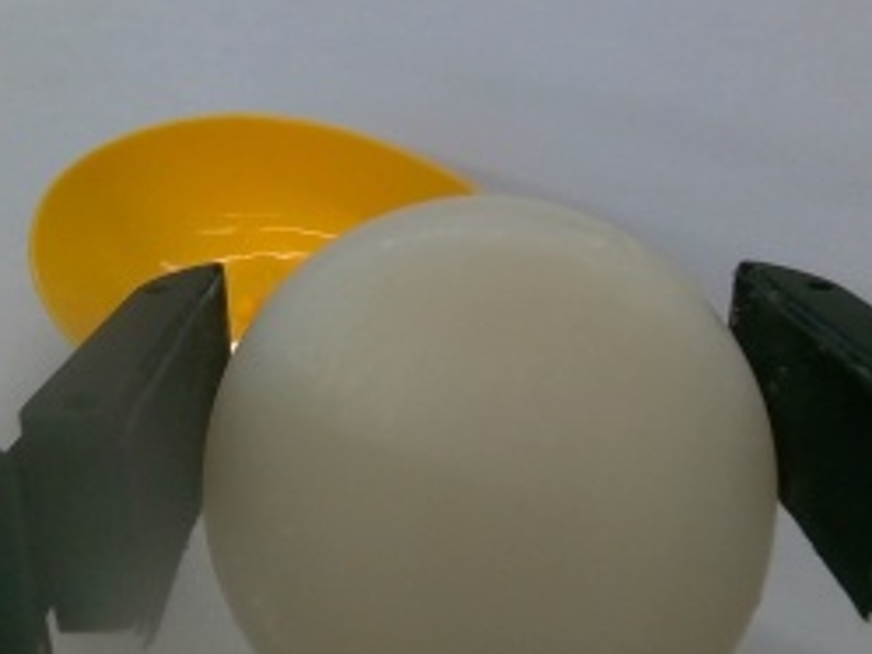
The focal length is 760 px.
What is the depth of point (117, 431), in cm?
6.3
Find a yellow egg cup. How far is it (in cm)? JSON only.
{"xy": [218, 187], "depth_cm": 18.9}
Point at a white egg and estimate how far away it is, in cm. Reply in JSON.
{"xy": [492, 449], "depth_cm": 7.1}
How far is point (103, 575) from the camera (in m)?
0.07
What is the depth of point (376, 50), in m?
0.27
